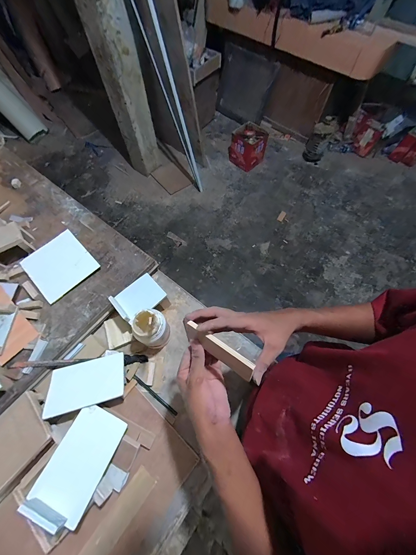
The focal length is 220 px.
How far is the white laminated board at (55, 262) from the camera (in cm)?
62.3
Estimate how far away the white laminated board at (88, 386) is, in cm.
50.5
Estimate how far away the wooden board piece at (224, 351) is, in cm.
31.8
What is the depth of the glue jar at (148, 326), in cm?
53.6
